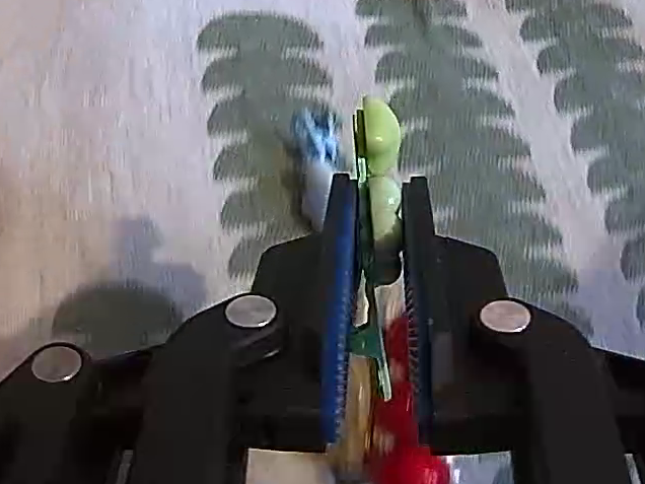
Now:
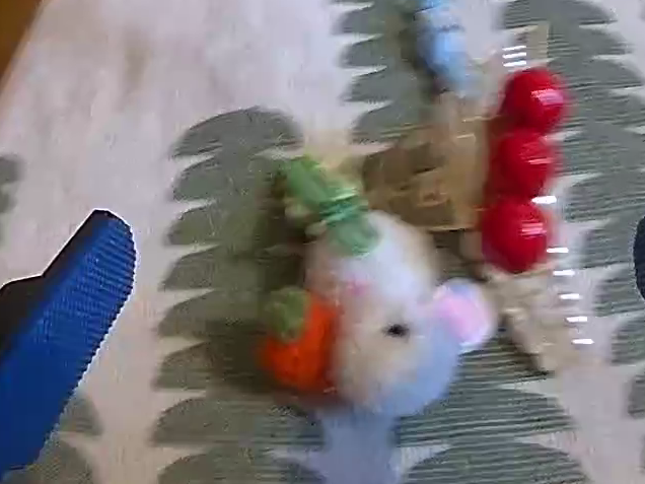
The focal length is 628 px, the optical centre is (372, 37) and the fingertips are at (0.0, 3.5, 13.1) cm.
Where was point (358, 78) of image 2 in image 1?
[239, 242]
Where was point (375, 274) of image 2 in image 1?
out of view
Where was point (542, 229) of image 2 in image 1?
[440, 478]
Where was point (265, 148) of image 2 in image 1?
[146, 334]
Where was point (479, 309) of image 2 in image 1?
out of view
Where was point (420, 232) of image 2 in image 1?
[314, 463]
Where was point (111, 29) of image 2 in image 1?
out of view
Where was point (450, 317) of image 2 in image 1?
out of view
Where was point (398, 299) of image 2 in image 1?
out of view
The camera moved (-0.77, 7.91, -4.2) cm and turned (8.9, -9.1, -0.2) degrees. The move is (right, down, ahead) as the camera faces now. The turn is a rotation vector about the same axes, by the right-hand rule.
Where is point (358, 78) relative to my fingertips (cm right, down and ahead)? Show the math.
Match in image 1: (239, 242)
Lens distortion: significant, but it mostly cancels in the depth
Corrected for the turn = (239, 242) rotated by (-8.9, 9.1, 0.2) degrees = (335, 351)
Disparity in y = 351 - 78 = 273 px
Pixels from centre = 351 - 37 = 314 px
Depth = (focal length * move down - pixels from centre * move ahead) / disparity = (628 * 7.91 - 314 * (-4.2)) / 273 = (4967.48 - (-1318.8)) / 273 = 6286.28 / 273 = 23.0 cm
Right of the camera = (x - centre x) * depth / focal length = (358 - 372) * 23.0 / 628 = -0.5 cm
Down from the camera = (y - centre y) * depth / focal length = (78 - 37) * 23.0 / 628 = 1.5 cm
From the fingertips = (right, down, depth) - fingertips = (-0.5, 1.5, 23.0) - (0.0, 3.5, 13.1) = (-0.5, -2.0, 9.9) cm
Between the fingers? no
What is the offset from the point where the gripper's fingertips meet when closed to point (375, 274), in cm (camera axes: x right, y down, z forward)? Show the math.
Match in image 1: out of view, so can't triangulate
Depth ~ 14.3 cm
Right of the camera ~ 0.1 cm
Down from the camera ~ 5.7 cm
From the fingertips = (right, down, depth) - fingertips = (0.1, 5.7, 14.3) - (0.0, 3.5, 13.1) = (0.1, 2.2, 1.2) cm
Between the fingers? no
